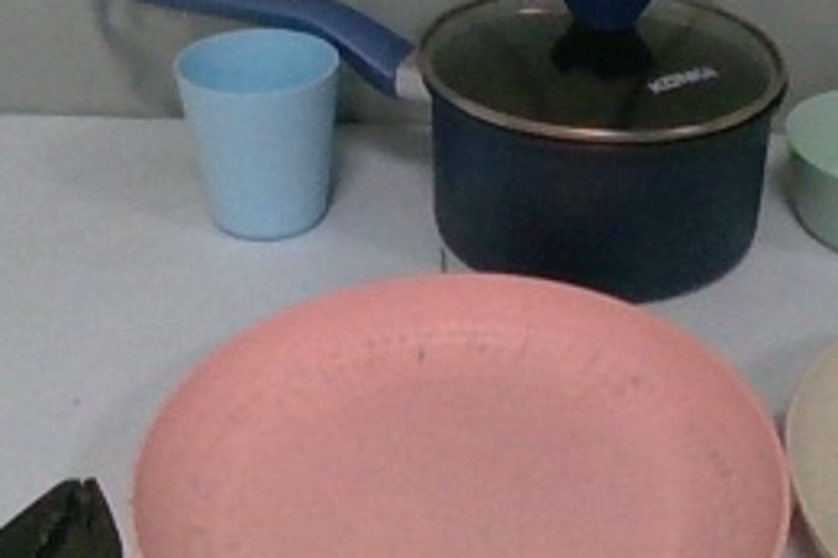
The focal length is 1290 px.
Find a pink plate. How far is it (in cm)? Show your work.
Position in the image: (465, 504)
Edges: (133, 511), (788, 511)
Size in pixels = 788 - 133 = 655 px
True size ~ 21.7 cm
Distance = focal length * true size / size in pixels = 1290 * 21.7 / 655 = 42.7 cm
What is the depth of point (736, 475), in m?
0.46
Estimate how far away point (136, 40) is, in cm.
69.1
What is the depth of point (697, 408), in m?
0.49
